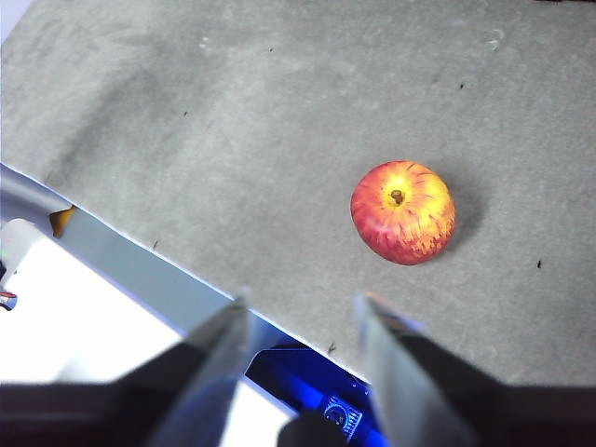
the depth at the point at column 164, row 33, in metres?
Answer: Approx. 0.560 metres.
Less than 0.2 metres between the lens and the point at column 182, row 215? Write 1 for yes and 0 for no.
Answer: 0
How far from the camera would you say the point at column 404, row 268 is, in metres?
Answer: Approx. 0.330 metres.
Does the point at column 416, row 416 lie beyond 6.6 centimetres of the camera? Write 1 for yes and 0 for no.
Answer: 1
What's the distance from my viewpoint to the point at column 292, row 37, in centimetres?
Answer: Approx. 46.4 centimetres.
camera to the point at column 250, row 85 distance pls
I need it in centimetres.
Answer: Approx. 46.4 centimetres.
